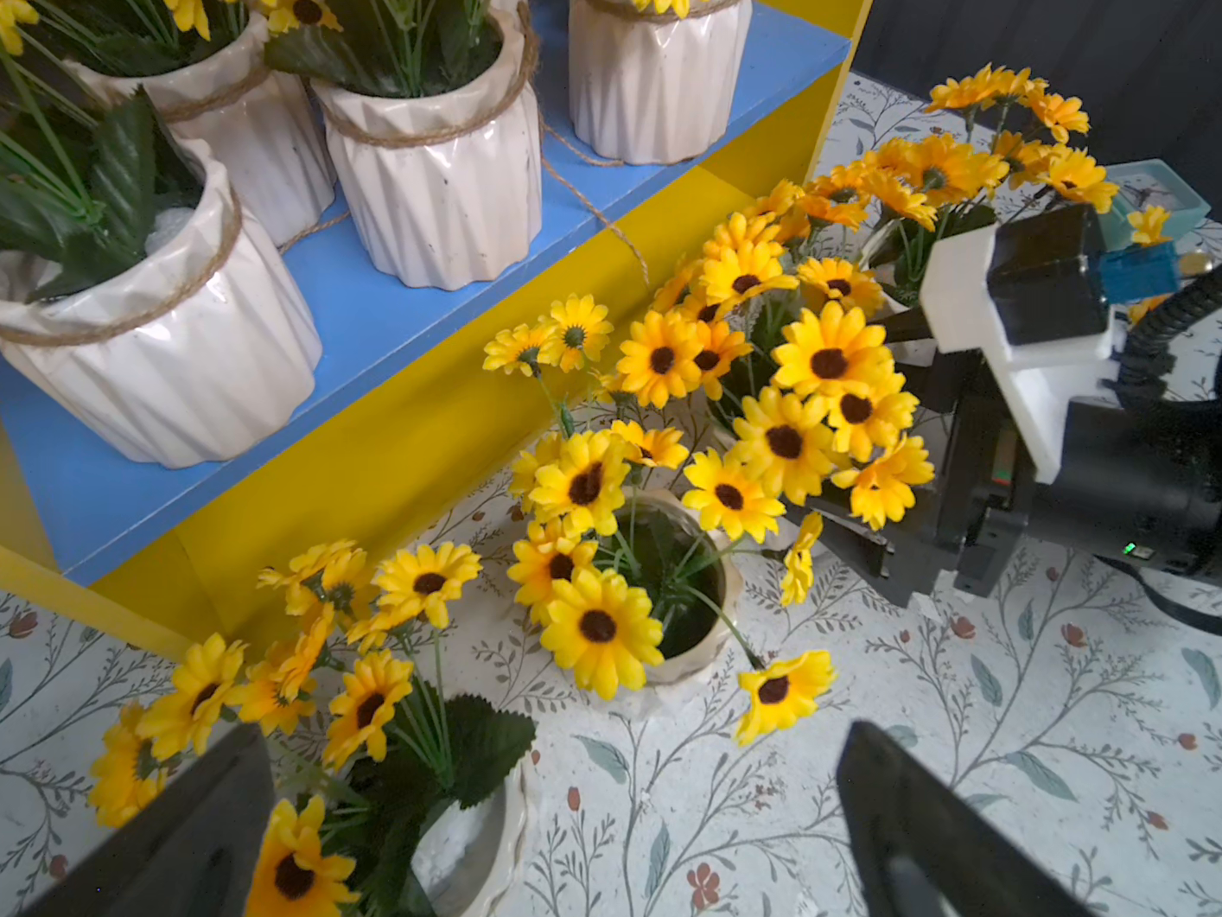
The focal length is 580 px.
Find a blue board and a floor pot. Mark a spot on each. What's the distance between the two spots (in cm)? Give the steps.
Blue board: pixel (111, 502), depth ≈ 21.8 cm
Floor pot: pixel (439, 160), depth ≈ 22.0 cm
Gap across the image ≈ 17.2 cm
Depth gap = 22.0 - 21.8 = 0.2 cm
Total distance = √(gap across the image² + depth gap²) = √(17.2² + 0.2²) = 17.2 cm
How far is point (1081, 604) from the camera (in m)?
0.320
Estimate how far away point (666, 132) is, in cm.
29.3
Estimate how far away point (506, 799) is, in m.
0.219
